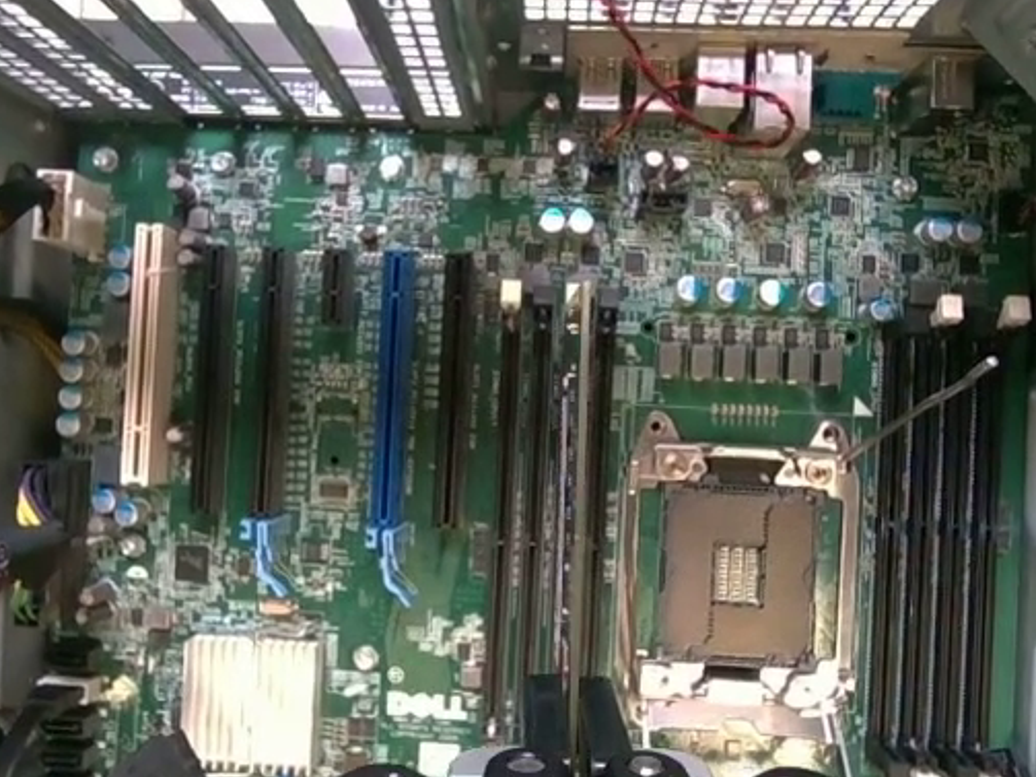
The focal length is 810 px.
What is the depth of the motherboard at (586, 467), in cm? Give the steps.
Real span ≈ 30.7 cm
Endpoints: (97, 482), (1021, 454)
Apparent span = √((1021 − 97)² + (482 − 454)²) = 924 px
Distance from the camera = focal length × real span ÷ apparent span = 810 × 30.7 ÷ 924 = 26.9 cm
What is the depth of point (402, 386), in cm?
26.9
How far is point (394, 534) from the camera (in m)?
0.261
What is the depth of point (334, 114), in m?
0.265
